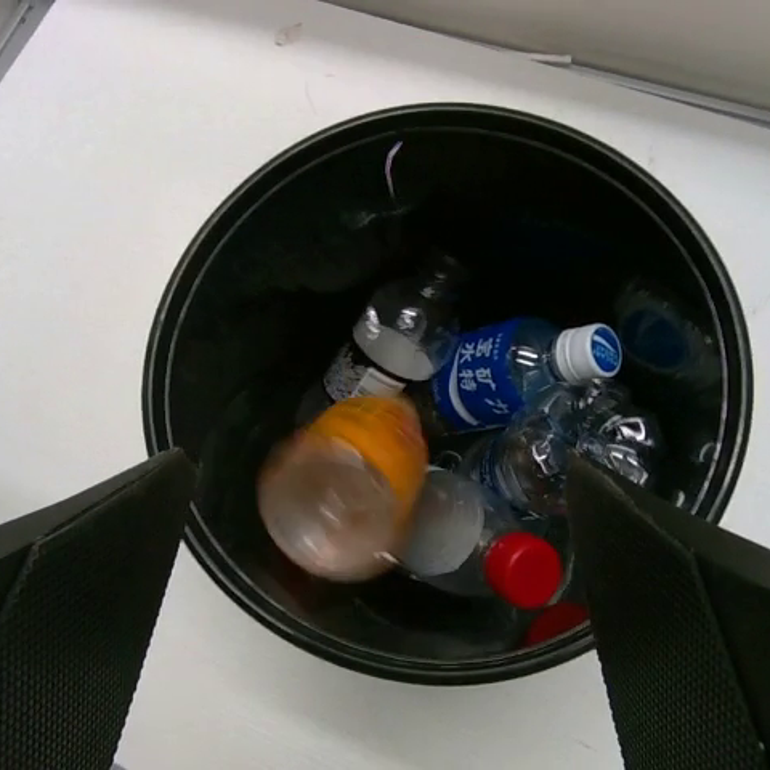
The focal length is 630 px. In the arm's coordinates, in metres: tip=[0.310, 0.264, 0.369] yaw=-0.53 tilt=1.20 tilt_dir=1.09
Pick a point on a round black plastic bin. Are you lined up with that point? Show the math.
Round black plastic bin: at (451, 116)
Going straight down, the gripper lands at: (431, 537)
Gap right in the picture ≈ 0.017 m
Gap up in the picture ≈ 0.170 m
Picture right, in the arm's axes = (cos(yaw), sin(yaw)) = (cos(-0.53), sin(-0.53)) = (0.863, -0.506)
Picture up, in the arm's axes = (-sin(yaw), cos(yaw)) = (0.506, 0.863)
Move = gap right × picture right + gap up × picture up = 0.017 × (0.863, -0.506) + 0.170 × (0.506, 0.863) = (0.101, 0.138) m
Target = tip + move = (0.310, 0.264) + (0.101, 0.138) = (0.411, 0.402) m
Distance to move = √(0.101² + 0.138²) = 0.171 m
Lined up (within 0.02 m)? 0.171 ≥ 0.02, so no
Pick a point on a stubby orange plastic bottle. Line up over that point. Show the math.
Stubby orange plastic bottle: at (339, 498)
Going straight down, the gripper lands at: (431, 537)
Gap right in the picture ≈ -0.039 m
Gap up in the picture ≈ 0.013 m
Picture right, in the arm's axes = (cos(yaw), sin(yaw)) = (cos(-0.53), sin(-0.53)) = (0.863, -0.506)
Picture up, in the arm's axes = (-sin(yaw), cos(yaw)) = (0.506, 0.863)
Move = gap right × picture right + gap up × picture up = -0.039 × (0.863, -0.506) + 0.013 × (0.506, 0.863) = (-0.027, 0.031) m
Target = tip + move = (0.310, 0.264) + (-0.027, 0.031) = (0.283, 0.295) m
Distance to move = √((-0.027)² + 0.031²) = 0.041 m
Lined up before moving (within 0.02 m)? 0.041 ≥ 0.02, so no
